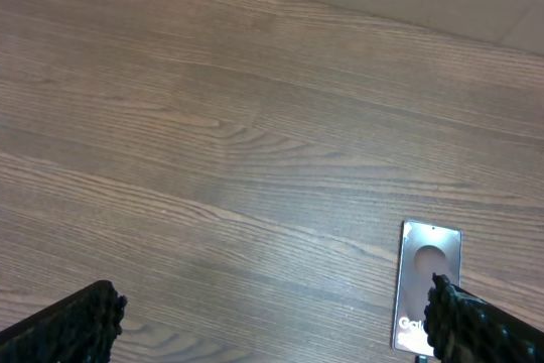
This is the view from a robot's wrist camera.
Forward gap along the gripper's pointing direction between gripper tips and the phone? About 283 millimeters.
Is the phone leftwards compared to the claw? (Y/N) N.
